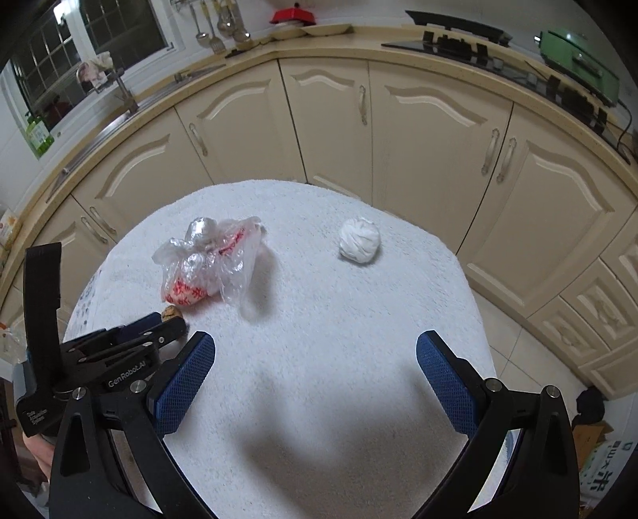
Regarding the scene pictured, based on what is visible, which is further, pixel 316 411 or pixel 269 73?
pixel 269 73

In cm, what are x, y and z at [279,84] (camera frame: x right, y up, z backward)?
(-13.2, 69.0, -76.7)

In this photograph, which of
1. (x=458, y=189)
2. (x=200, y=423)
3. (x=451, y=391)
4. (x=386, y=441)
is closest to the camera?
(x=451, y=391)

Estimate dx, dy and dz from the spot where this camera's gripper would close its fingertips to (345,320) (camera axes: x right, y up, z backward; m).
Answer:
(0.023, -0.008, -0.055)

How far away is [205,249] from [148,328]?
3.12 inches

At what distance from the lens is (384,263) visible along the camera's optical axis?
203 millimetres

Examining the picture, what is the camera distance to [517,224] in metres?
0.505

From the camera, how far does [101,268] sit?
27.5 cm

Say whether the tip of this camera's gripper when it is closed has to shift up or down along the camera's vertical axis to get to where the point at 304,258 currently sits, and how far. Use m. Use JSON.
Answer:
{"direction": "up", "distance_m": 0.039}

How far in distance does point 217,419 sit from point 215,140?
85.1 cm

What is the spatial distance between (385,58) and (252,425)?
2.431ft

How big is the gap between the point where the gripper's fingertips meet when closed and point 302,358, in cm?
5.8

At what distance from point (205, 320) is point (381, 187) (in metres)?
0.816

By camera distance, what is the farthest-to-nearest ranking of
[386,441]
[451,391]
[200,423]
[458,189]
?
[458,189]
[200,423]
[386,441]
[451,391]

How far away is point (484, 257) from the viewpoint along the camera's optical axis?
0.691 metres

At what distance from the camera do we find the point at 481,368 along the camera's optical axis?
0.438 ft

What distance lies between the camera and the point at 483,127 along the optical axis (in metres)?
0.412

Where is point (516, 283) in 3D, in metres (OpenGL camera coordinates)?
(0.690, -0.072, -0.626)

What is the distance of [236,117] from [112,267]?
0.710 m

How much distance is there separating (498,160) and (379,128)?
37.3 centimetres

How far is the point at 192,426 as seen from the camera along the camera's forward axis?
0.496 feet

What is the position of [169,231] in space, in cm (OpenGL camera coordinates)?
(-18.5, 3.9, -27.6)

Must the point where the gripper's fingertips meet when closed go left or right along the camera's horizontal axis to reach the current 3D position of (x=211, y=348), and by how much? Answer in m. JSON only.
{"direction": "left", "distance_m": 0.049}

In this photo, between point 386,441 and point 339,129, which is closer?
point 386,441

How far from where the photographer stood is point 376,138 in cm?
70.3

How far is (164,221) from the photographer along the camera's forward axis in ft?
0.948

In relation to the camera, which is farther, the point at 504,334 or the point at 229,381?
the point at 504,334
